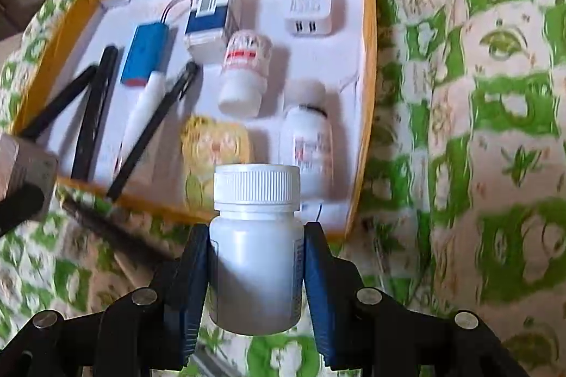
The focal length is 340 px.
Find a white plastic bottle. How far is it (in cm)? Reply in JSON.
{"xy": [256, 261], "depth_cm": 10.0}
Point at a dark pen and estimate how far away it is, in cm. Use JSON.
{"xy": [119, 228], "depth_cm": 23.5}
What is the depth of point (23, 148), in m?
0.16
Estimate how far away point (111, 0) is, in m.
0.34
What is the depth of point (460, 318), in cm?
6.4
